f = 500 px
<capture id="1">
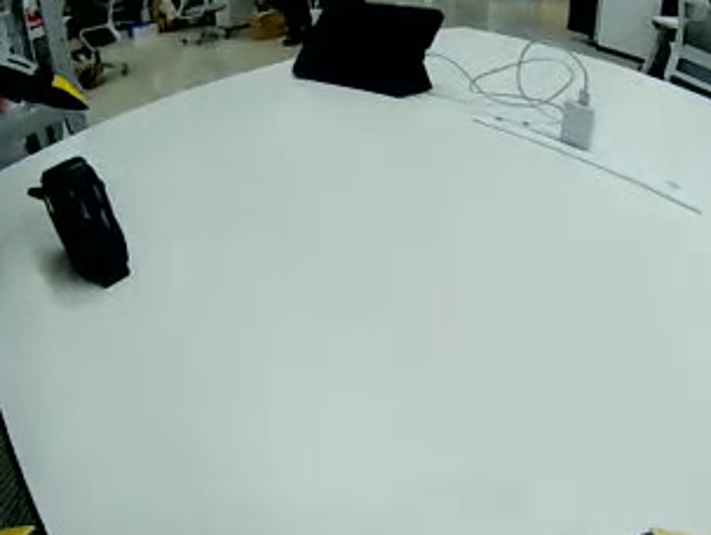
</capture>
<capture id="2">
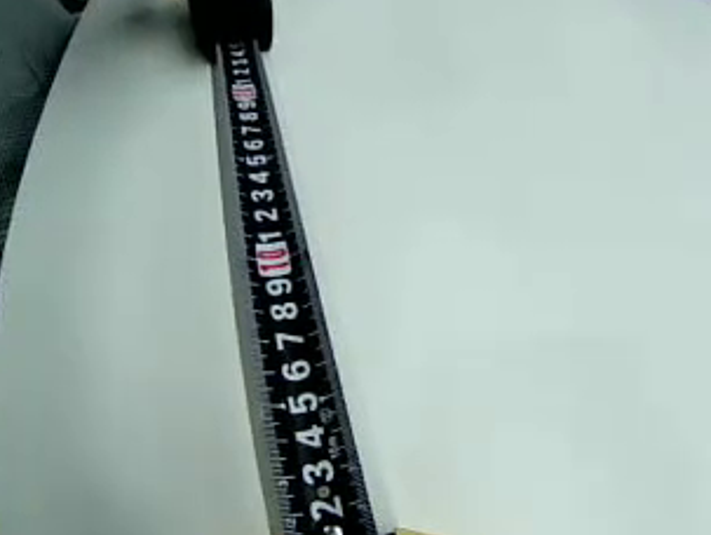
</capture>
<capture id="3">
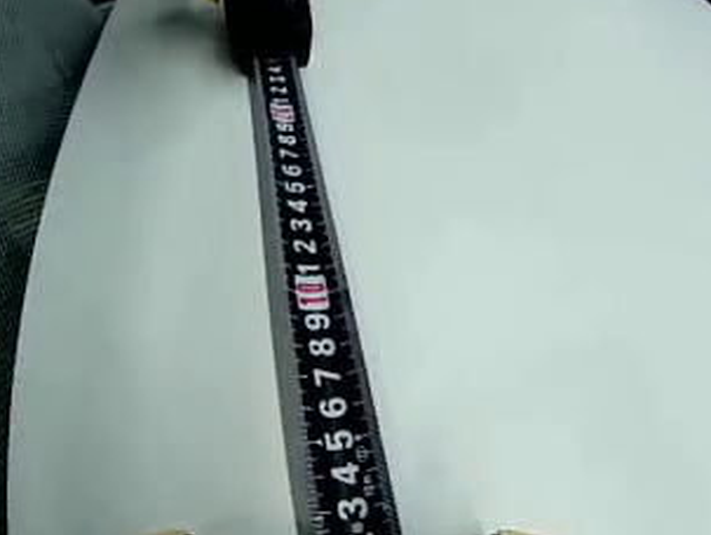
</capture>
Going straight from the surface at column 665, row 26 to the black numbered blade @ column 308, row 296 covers 378 mm.
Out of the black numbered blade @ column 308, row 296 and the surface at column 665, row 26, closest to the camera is the black numbered blade @ column 308, row 296.
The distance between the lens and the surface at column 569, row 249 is 188 mm.
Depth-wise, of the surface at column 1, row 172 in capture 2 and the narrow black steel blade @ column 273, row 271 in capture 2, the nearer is the narrow black steel blade @ column 273, row 271 in capture 2.
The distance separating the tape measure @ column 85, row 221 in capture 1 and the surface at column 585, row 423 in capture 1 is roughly 365 mm.
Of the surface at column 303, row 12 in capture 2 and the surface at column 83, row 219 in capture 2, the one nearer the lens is the surface at column 83, row 219 in capture 2.
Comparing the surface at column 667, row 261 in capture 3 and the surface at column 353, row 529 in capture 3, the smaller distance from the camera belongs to the surface at column 353, row 529 in capture 3.
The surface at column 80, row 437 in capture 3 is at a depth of 144 mm.
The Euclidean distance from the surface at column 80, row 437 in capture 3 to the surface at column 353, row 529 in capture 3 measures 97 mm.
